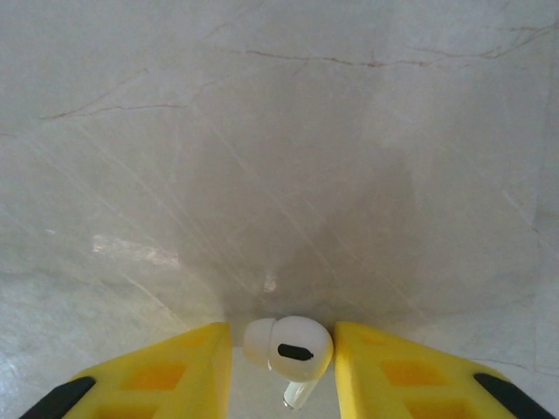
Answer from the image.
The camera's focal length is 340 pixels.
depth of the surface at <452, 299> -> 8.5 cm
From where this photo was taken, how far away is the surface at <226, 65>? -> 6.6 cm
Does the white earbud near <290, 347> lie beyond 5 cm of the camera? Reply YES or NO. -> YES
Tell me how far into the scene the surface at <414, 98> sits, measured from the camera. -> 6.6 cm
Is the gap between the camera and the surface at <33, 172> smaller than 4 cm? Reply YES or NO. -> NO
